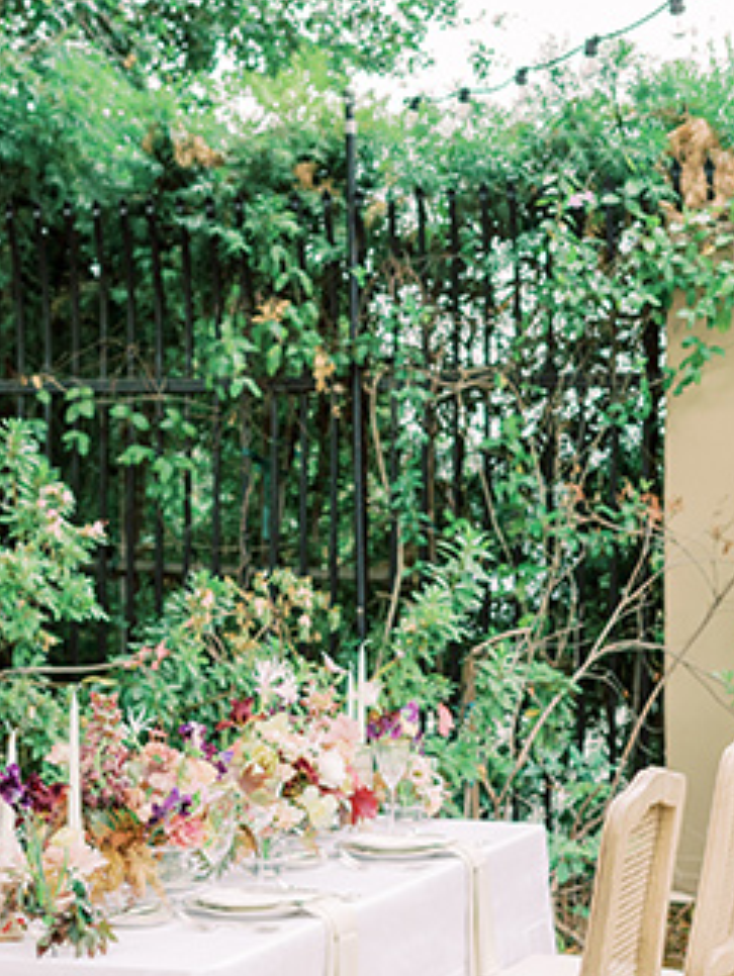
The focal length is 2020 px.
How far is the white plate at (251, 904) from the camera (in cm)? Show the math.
Endpoints: (185, 902), (303, 909)
Physical size ≈ 22.4 cm
Apparent size = √((303 - 185)² + (909 - 902)²) = 118 px
Depth = focal length × physical size / apparent size = 2020 × 22.4 / 118 = 383.5 cm
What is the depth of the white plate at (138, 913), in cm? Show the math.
Endpoints: (109, 918), (173, 909)
Physical size ≈ 11.9 cm
Apparent size = √((173 - 109)² + (918 - 909)²) = 65 px
Depth = focal length × physical size / apparent size = 2020 × 11.9 / 65 = 369.8 cm
